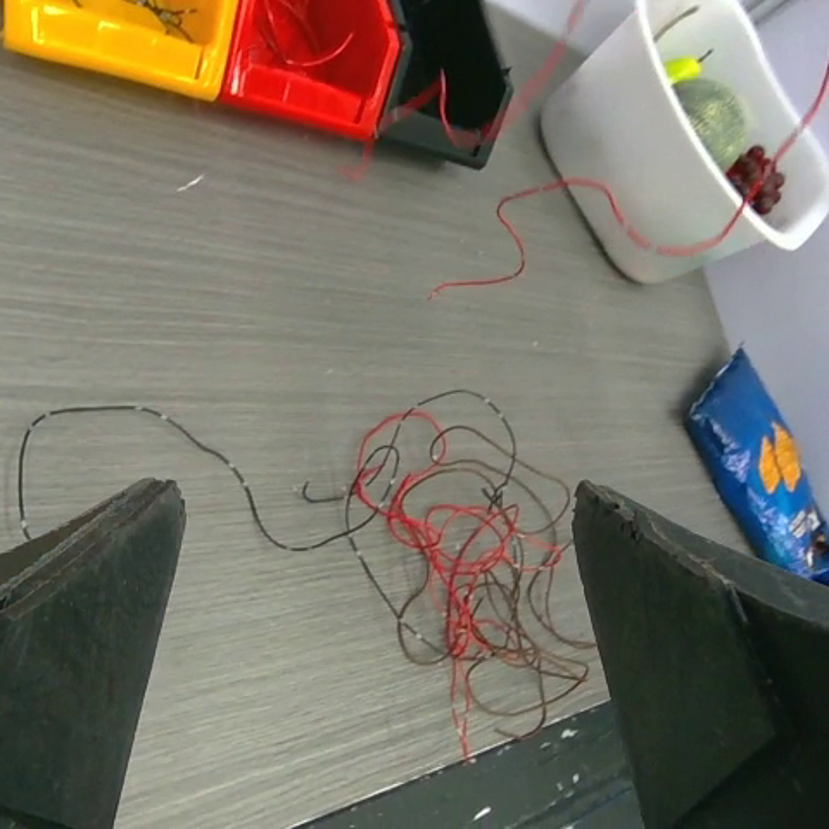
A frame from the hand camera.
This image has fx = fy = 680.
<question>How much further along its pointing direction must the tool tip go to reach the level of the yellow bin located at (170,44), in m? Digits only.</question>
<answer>0.335</answer>
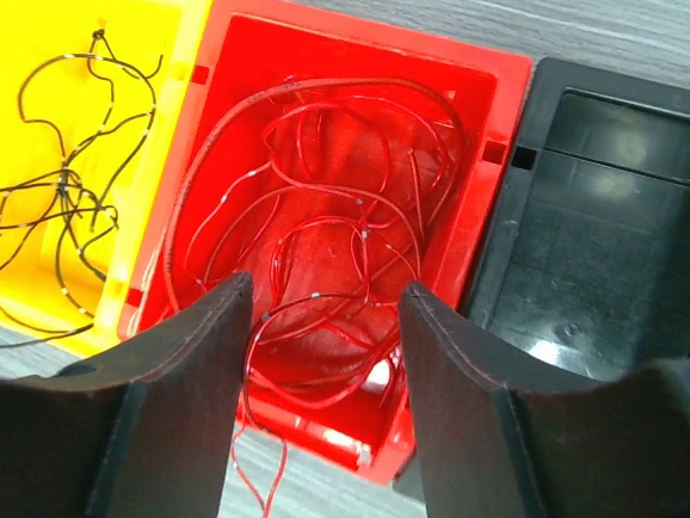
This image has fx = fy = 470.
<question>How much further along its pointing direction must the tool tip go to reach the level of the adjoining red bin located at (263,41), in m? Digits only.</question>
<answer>0.091</answer>
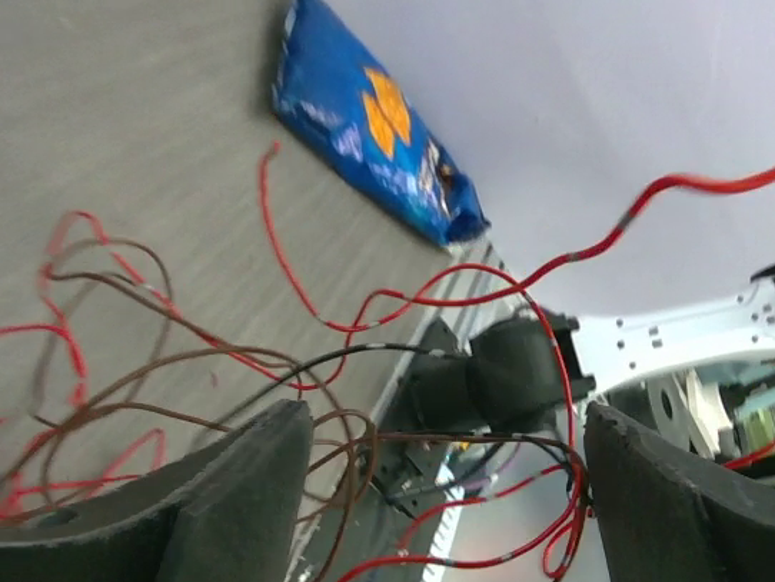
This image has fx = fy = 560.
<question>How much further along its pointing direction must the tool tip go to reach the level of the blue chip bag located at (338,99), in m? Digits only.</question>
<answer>0.390</answer>
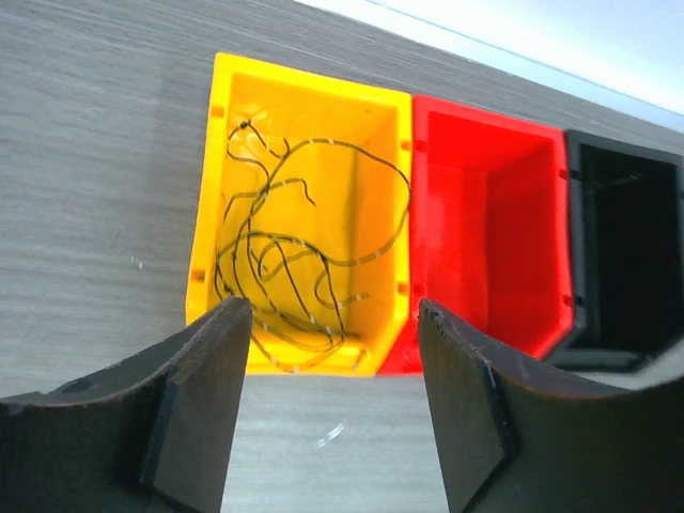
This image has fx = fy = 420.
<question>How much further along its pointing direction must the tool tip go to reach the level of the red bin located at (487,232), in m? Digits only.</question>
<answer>0.161</answer>
